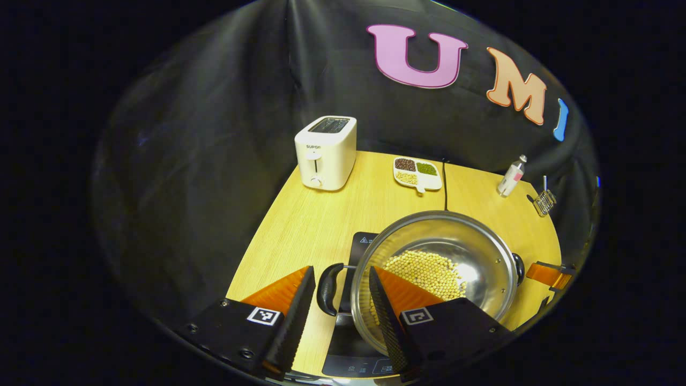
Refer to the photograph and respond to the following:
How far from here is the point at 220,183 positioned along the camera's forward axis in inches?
14.78

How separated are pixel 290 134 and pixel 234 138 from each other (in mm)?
265

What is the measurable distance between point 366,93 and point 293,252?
612mm

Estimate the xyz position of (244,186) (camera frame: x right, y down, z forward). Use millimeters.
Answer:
(-301, -33, 463)

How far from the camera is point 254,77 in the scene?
0.35 m

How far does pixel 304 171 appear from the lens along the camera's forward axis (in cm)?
44.0

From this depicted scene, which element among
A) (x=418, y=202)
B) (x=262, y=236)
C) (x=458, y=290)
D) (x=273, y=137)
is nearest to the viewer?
(x=458, y=290)

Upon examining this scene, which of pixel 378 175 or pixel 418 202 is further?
pixel 378 175

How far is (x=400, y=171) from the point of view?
527 millimetres

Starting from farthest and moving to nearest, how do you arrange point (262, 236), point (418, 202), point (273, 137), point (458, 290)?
point (273, 137) → point (418, 202) → point (262, 236) → point (458, 290)

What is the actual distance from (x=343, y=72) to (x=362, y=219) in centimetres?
56.7

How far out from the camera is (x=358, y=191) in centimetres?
47.2

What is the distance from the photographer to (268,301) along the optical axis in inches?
3.16

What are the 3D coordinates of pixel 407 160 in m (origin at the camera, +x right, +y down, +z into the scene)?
(0.230, -0.144, 0.576)

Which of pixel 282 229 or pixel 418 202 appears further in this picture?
pixel 418 202

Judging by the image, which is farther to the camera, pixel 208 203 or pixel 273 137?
pixel 273 137

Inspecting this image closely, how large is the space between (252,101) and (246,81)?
0.268ft

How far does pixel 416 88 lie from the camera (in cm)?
43.4

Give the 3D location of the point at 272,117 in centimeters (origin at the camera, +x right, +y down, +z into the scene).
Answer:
(-24.4, -30.9, 50.0)

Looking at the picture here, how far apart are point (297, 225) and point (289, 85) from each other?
0.59m

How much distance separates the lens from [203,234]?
1.109 ft

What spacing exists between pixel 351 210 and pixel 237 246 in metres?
0.39

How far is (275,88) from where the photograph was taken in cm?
45.7
